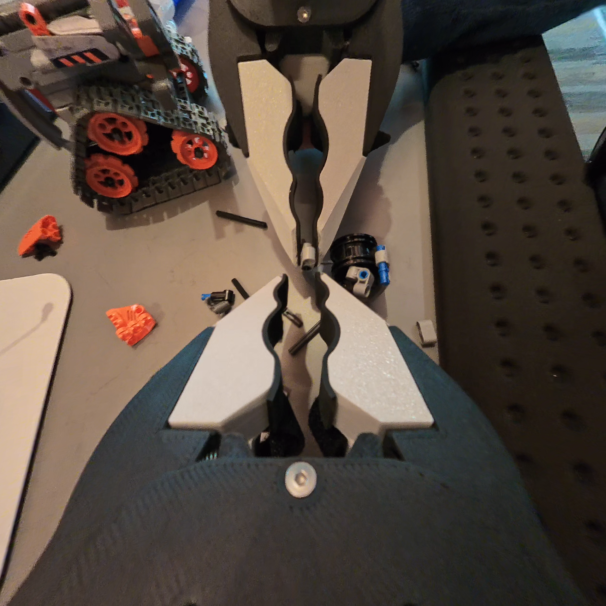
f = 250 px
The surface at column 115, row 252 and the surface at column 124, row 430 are 21 cm apart.
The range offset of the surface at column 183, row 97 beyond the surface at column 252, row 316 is 13 cm.
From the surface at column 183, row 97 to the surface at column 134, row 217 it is 11 cm.
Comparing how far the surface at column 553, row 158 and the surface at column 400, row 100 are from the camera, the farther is the surface at column 400, row 100.
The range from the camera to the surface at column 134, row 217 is 23 cm.
